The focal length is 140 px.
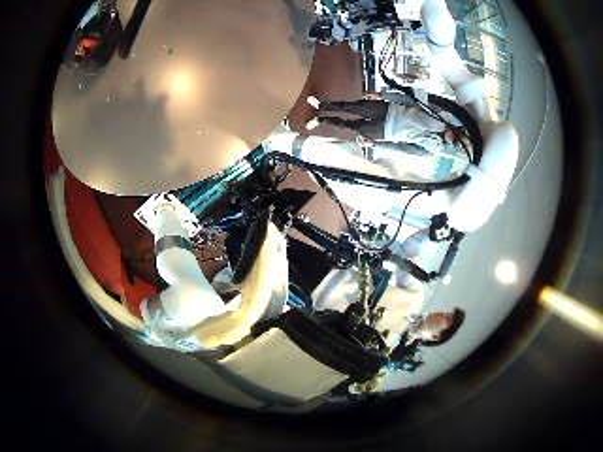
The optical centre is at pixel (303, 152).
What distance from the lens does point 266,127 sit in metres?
0.404

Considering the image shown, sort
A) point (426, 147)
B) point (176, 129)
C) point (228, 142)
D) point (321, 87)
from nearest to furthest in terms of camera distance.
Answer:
point (176, 129), point (228, 142), point (426, 147), point (321, 87)

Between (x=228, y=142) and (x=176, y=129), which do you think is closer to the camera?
(x=176, y=129)

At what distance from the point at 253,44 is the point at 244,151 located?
28.9 cm

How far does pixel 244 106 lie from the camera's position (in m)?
0.338

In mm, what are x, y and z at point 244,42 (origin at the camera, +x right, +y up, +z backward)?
(-150, 278, -283)

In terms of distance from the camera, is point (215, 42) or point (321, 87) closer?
point (215, 42)

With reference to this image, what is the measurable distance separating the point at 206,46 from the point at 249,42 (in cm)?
11.4

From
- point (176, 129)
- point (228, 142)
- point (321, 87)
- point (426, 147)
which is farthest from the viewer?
point (321, 87)

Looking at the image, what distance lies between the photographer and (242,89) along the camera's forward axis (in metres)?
0.321

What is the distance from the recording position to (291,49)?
39.0 centimetres

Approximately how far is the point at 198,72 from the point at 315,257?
3.001ft

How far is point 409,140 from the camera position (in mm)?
1008

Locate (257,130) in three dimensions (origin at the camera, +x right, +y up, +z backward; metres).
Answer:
(-0.129, 0.061, -0.383)

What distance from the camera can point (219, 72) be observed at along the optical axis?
0.877 ft

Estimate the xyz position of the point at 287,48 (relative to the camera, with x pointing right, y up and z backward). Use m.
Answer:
(-0.051, 0.327, -0.379)

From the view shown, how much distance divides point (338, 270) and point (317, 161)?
0.598m

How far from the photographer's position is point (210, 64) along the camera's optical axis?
0.246 meters

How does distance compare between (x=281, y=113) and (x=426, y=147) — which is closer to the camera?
(x=281, y=113)

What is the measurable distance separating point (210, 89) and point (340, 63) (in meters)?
2.140

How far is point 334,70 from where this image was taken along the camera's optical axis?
1803mm

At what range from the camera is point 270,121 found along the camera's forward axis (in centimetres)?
40.8

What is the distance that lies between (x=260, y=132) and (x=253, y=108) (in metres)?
0.072
